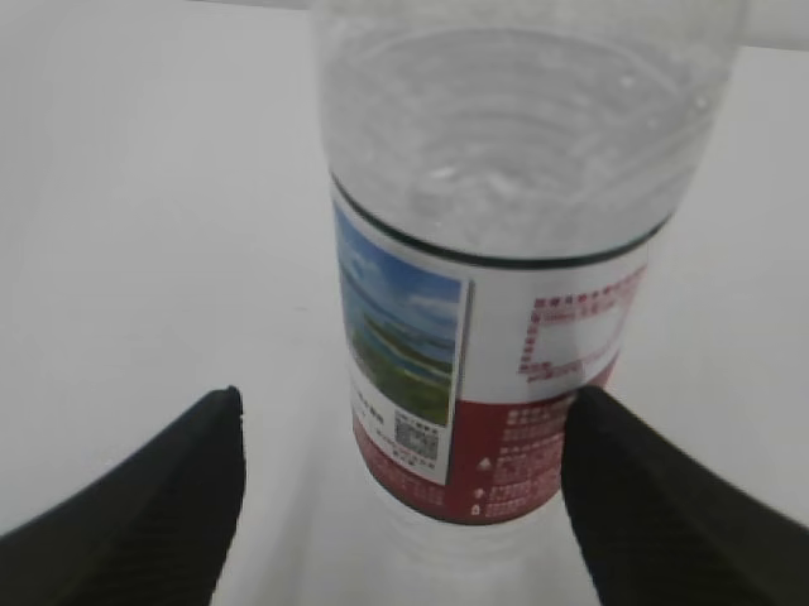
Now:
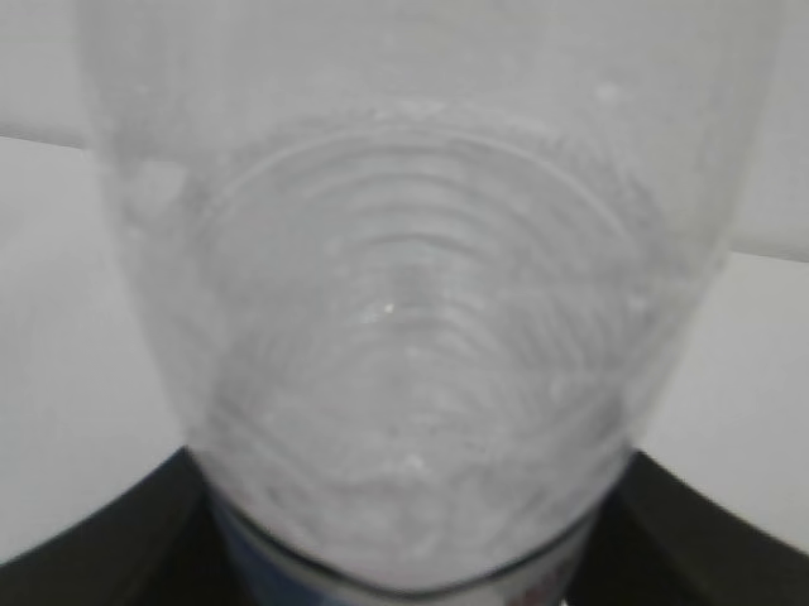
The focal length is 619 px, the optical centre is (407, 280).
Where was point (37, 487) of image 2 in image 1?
out of view
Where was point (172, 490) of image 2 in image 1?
on the gripper
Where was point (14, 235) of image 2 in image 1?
out of view
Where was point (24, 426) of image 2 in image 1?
out of view
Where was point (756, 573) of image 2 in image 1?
on the gripper
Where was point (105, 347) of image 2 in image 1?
out of view
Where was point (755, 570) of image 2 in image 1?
on the gripper
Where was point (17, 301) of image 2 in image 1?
out of view
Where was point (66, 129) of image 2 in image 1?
out of view
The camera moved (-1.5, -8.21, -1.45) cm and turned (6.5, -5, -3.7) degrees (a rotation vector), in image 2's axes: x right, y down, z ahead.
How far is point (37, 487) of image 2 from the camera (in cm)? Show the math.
In image 1: out of view, so can't triangulate
Depth ≈ 29.4 cm
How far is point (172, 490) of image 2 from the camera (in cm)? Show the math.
In image 1: it moves with the camera, so can't triangulate
Depth ≈ 8.4 cm
